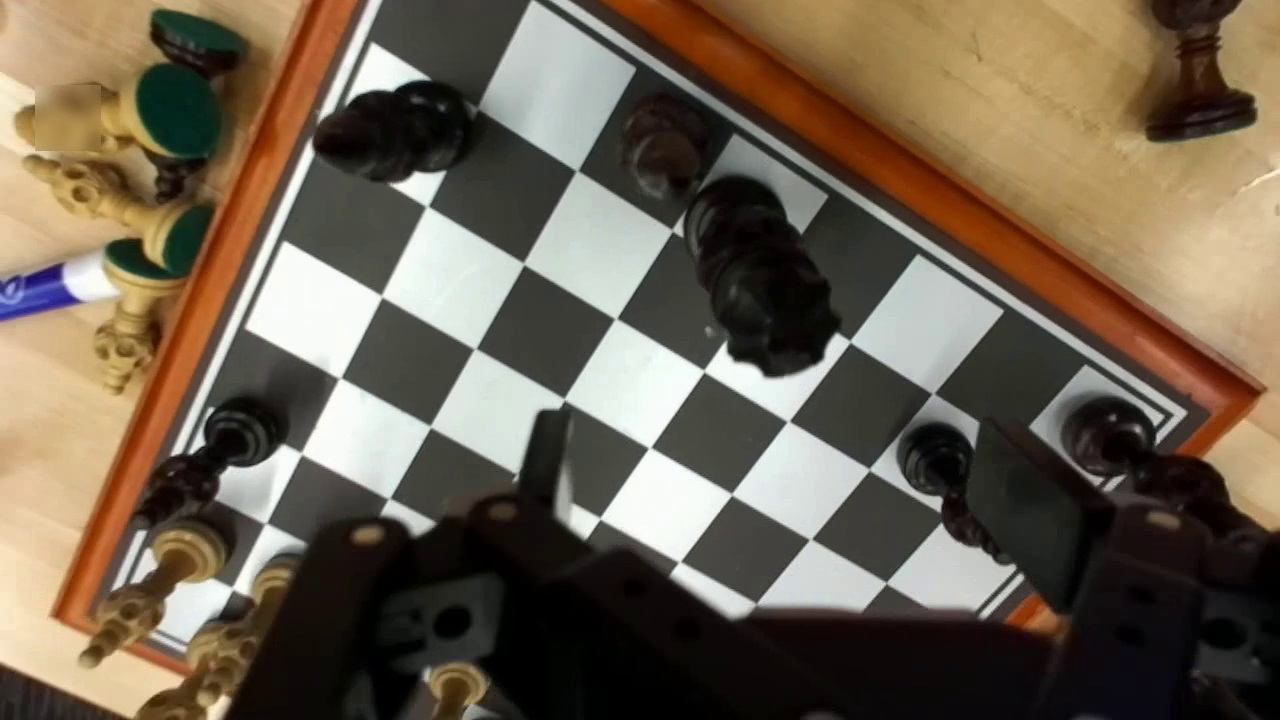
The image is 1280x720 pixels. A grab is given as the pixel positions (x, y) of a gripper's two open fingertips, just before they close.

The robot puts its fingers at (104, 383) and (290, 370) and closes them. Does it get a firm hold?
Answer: No

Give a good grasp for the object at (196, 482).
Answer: [[135, 425], [254, 521]]

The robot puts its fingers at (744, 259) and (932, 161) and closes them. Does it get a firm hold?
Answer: No

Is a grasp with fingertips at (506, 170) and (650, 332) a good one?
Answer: No

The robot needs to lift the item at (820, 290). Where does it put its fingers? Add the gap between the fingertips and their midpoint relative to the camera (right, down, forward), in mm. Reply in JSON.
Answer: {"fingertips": [[675, 331], [852, 243]], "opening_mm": 50, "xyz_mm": [31, -19, 189]}

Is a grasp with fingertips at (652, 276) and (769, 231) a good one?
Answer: No

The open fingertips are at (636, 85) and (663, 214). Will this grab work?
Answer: Yes

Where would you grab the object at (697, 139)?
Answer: [[660, 89], [662, 205]]

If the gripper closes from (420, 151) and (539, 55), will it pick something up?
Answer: No

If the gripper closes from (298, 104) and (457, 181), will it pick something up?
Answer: Yes

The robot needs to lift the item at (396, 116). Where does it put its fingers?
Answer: [[344, 52], [417, 217]]

